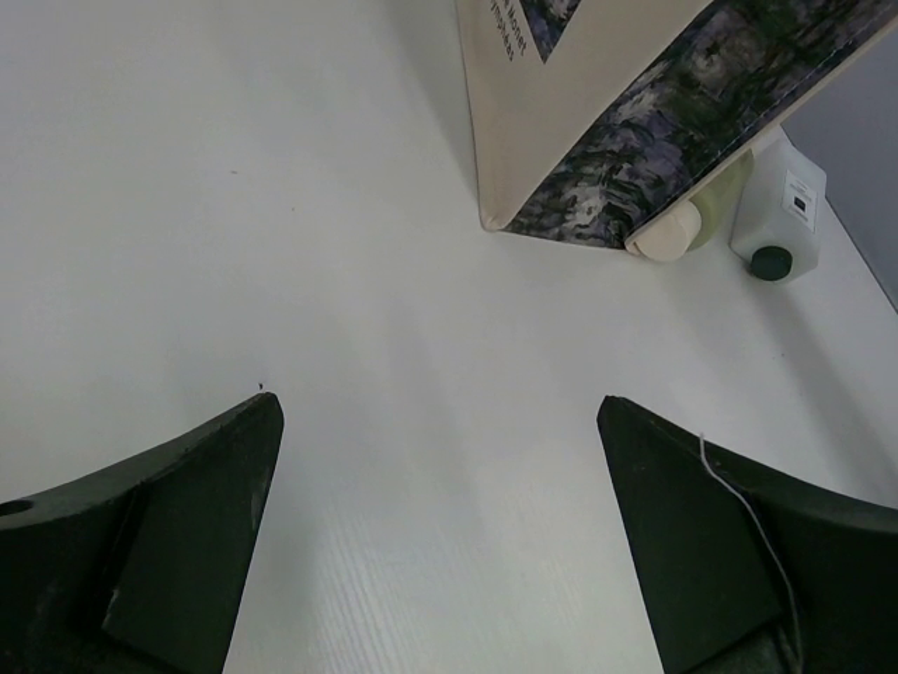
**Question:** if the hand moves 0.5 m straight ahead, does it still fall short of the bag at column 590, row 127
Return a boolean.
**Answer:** False

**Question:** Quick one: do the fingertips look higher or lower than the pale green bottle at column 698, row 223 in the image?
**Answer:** The fingertips are lower in the image.

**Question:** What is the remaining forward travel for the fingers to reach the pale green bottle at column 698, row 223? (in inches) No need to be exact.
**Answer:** 12 in ahead.

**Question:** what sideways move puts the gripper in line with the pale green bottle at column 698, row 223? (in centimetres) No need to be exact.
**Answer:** For the pale green bottle at column 698, row 223: 21 cm to the right.

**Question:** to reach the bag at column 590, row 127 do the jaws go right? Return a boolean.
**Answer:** True

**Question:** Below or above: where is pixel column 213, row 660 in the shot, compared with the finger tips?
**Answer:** In the shot, pixel column 213, row 660 is below the finger tips.

